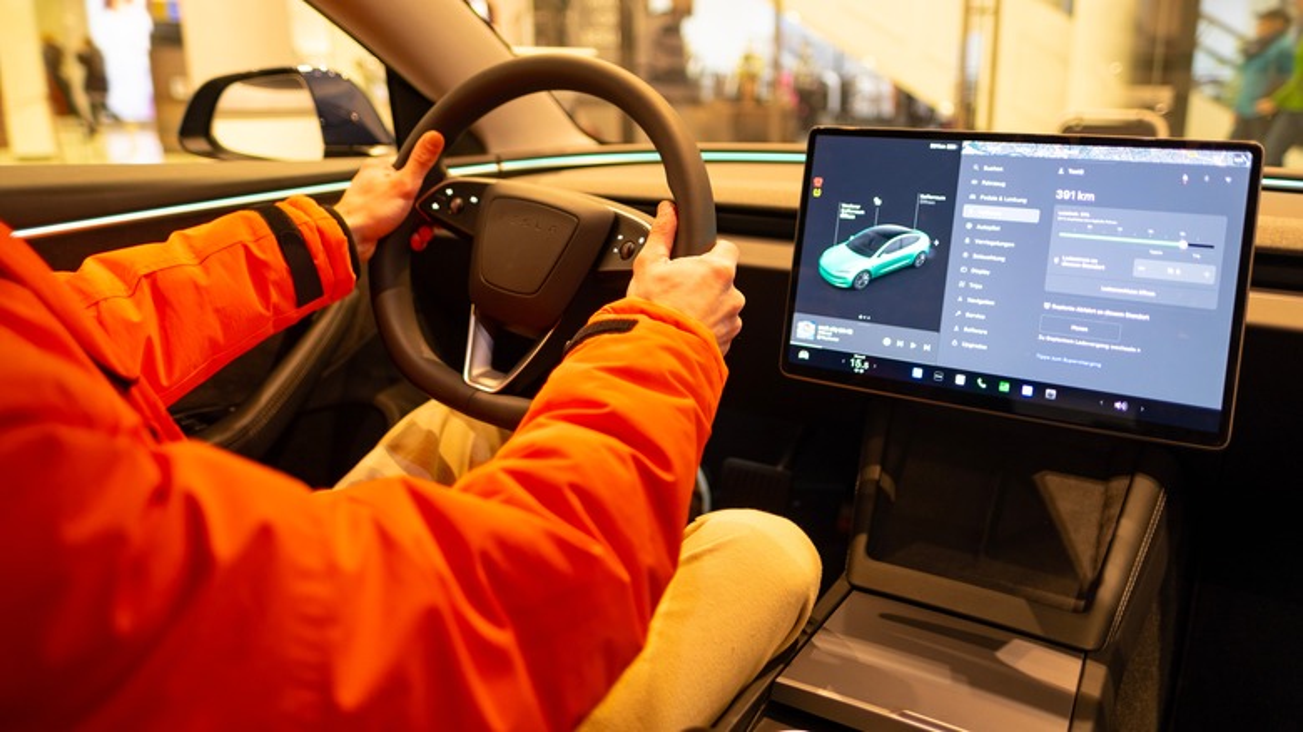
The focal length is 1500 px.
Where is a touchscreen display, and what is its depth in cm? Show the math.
Pixel: (1029, 274)
Endpoints: (795, 254), (1247, 294)
Apparent size = √((1247 − 795)² + (294 − 254)²) = 454 px
True size ≈ 39.0 cm
Depth = focal length × true size ÷ apparent size = 1500 × 39.0 ÷ 454 = 128.9 cm
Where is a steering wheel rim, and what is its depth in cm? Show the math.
Pixel: (451, 129)
Endpoints: (395, 360), (638, 79)
Apparent size = √((638 − 395)² + (360 − 79)²) = 371 px
True size ≈ 31.4 cm
Depth = focal length × true size ÷ apparent size = 1500 × 31.4 ÷ 371 = 127.0 cm
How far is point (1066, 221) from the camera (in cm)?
127.2
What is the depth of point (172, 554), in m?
0.79
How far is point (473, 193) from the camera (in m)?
1.38
